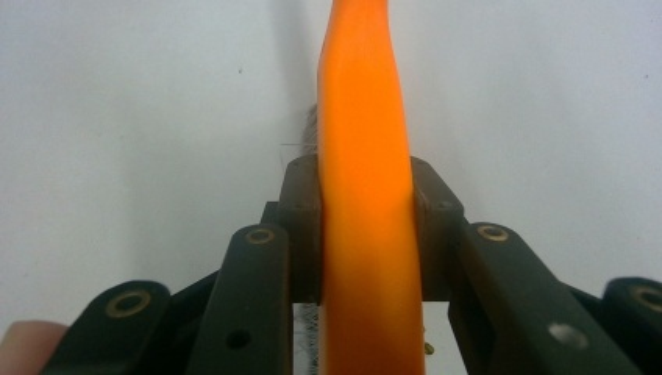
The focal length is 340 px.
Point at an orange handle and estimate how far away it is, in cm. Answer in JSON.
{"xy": [370, 316], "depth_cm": 7.1}
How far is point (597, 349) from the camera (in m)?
0.045
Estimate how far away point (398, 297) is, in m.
0.073
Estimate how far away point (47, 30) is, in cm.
16.8
